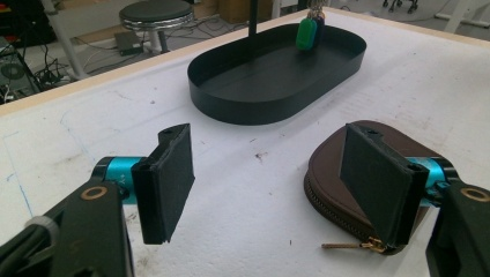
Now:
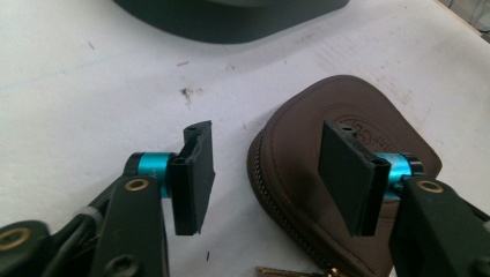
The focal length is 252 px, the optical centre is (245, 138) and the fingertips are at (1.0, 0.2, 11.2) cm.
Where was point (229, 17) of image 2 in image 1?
[274, 106]
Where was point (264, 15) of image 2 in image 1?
[298, 97]
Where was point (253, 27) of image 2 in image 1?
[291, 106]
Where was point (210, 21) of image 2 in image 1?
[264, 111]
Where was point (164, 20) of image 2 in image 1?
[237, 118]
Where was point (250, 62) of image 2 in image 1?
[294, 129]
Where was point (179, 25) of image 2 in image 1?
[246, 119]
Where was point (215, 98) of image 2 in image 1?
[276, 155]
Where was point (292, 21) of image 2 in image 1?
[318, 94]
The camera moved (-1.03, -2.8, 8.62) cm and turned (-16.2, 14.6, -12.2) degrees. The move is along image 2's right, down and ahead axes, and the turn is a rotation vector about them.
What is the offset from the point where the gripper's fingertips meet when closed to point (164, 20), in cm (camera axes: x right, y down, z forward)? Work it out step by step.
Match in image 1: (237, 118)
Lens distortion: small, but there's too little parallax to triangulate reliably
Depth ~ 15.7 cm
Right of the camera ~ -5.1 cm
Down from the camera ~ -7.5 cm
From the fingertips = (right, down, depth) - fingertips = (-5.1, -7.5, 15.7) - (1.0, 0.2, 11.2) = (-6.1, -7.7, 4.5) cm
Between the fingers? no
